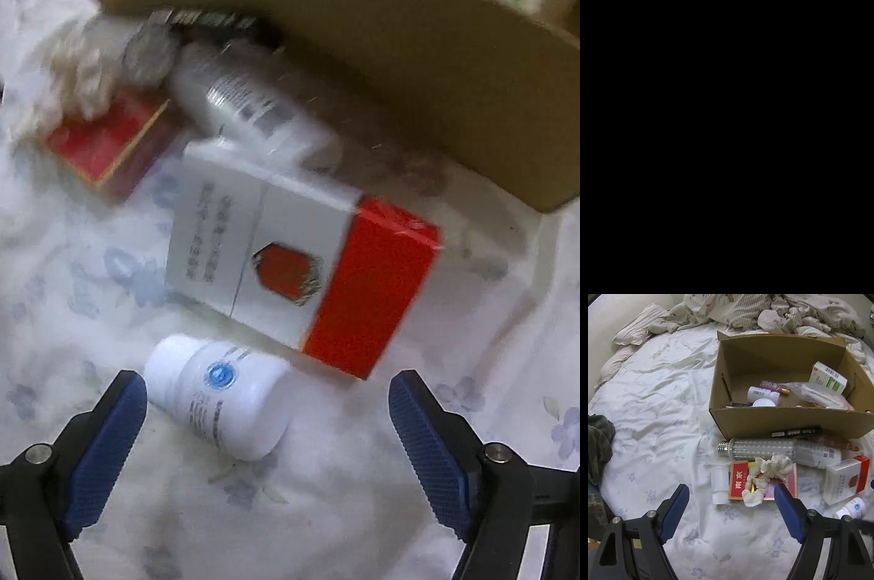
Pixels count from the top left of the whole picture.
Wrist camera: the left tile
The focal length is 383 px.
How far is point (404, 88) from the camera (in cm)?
12.5
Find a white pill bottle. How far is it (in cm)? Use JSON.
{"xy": [219, 398], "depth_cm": 11.5}
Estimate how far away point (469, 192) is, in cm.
14.6
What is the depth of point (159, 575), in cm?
13.5
